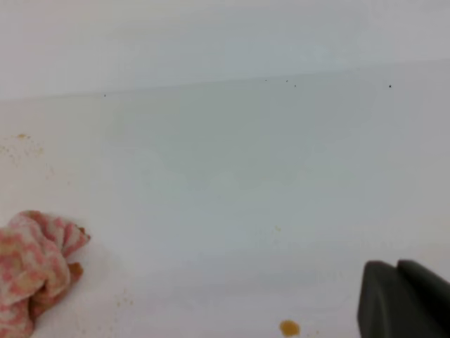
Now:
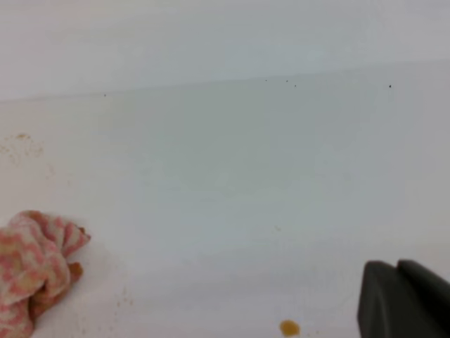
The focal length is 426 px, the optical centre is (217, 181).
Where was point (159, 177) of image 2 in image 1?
[157, 154]
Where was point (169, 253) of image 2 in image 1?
[167, 230]
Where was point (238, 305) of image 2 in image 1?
[238, 282]
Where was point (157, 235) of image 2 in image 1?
[155, 212]
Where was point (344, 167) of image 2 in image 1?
[346, 143]
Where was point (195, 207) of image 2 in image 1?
[194, 184]
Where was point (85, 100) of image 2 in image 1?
[80, 76]
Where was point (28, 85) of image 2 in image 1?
[22, 61]
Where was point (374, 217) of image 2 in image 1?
[377, 192]
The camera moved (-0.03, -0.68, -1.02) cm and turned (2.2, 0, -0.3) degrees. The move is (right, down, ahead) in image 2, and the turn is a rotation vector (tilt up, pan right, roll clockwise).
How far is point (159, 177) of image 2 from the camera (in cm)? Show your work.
In image 1: (157, 154)
Lens distortion: small
With the camera's turn undone = (157, 154) rotated by (-2.2, 0, 0.3) degrees = (157, 170)
Disparity in y = 170 - 177 = -7 px, too small to triangulate
Depth ≈ 42.9 cm
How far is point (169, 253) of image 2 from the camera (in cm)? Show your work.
In image 1: (167, 230)
Lens distortion: small
With the camera's turn undone = (167, 230) rotated by (-2.2, 0, 0.3) degrees = (166, 246)
Disparity in y = 246 - 253 = -7 px, too small to triangulate
Depth ≈ 34.9 cm
